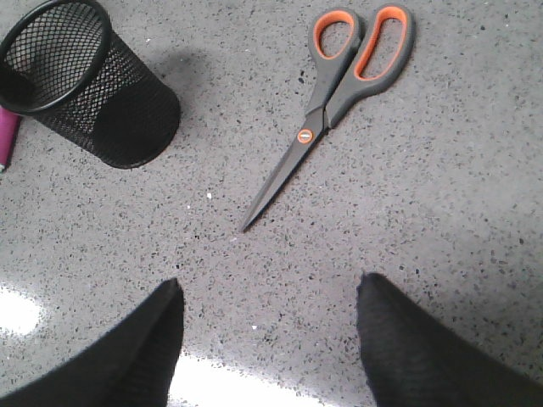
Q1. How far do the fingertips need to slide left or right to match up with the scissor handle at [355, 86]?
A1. 5.8 cm right.

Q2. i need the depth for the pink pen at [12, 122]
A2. 38.5 cm.

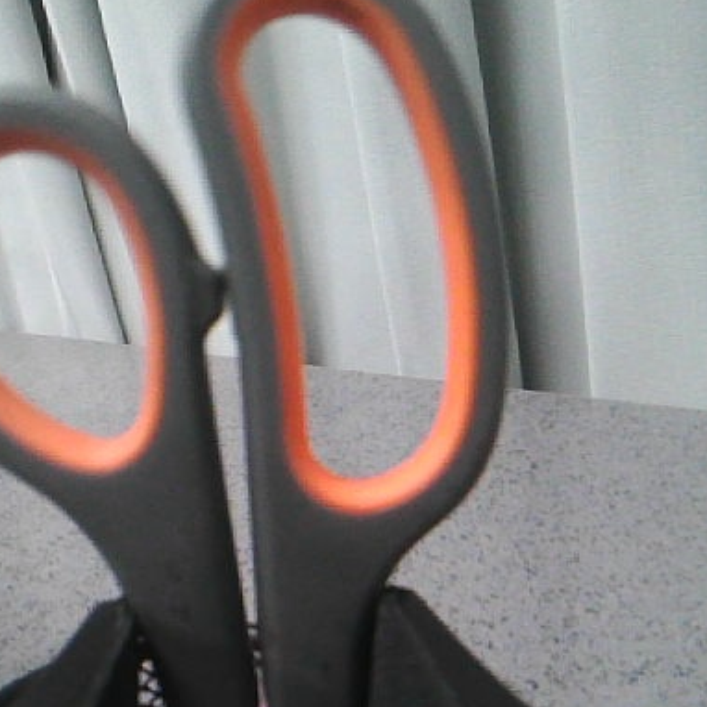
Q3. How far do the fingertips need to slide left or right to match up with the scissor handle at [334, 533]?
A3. 0.8 cm right.

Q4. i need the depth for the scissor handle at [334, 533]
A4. 10.2 cm.

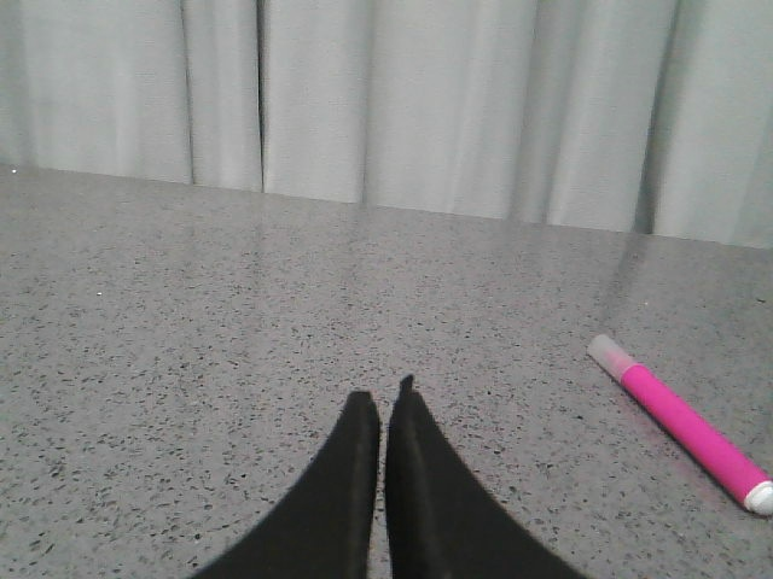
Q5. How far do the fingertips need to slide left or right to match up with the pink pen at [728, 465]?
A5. 14.9 cm right.

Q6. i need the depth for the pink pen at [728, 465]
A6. 25.9 cm.

